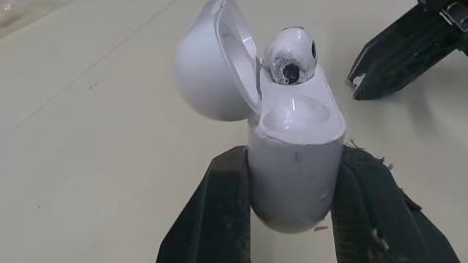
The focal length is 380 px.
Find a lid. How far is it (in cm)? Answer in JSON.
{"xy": [208, 62], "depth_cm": 7.2}
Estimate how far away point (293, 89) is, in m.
0.084
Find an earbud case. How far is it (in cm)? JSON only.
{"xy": [297, 182], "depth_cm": 7.8}
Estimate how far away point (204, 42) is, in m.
0.073
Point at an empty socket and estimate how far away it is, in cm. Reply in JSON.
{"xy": [299, 120], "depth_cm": 7.7}
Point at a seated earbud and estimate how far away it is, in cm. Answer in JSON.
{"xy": [288, 57], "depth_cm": 8.4}
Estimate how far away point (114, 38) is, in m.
0.407
